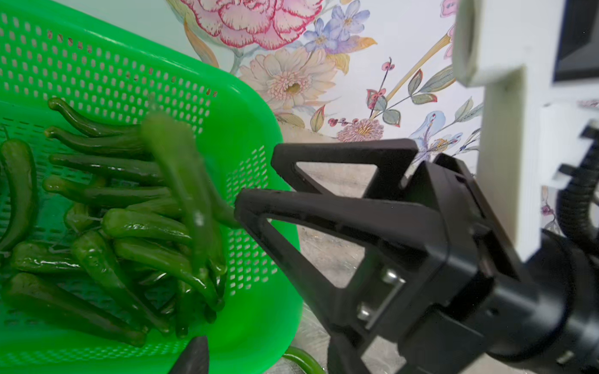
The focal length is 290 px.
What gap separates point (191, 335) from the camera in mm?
227

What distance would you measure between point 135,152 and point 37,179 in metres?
0.083

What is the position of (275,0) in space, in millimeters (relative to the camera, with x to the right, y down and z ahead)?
(-28, -194, 321)

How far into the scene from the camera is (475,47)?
9.7 centimetres

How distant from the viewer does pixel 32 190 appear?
207mm

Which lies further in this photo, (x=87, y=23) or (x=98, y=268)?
(x=87, y=23)

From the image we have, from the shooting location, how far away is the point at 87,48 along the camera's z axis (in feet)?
0.769

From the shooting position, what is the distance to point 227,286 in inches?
10.26

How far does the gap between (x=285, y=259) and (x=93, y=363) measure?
118 mm

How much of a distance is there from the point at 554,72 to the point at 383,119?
0.448 metres

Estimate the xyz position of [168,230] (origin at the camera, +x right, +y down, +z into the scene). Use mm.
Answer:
(-101, 31, 212)

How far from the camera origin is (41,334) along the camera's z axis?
185 millimetres

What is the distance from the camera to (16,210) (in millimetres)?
195

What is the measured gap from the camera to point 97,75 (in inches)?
9.88

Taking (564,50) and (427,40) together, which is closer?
(564,50)

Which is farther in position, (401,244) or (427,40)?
(427,40)

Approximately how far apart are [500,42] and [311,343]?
31.0 cm
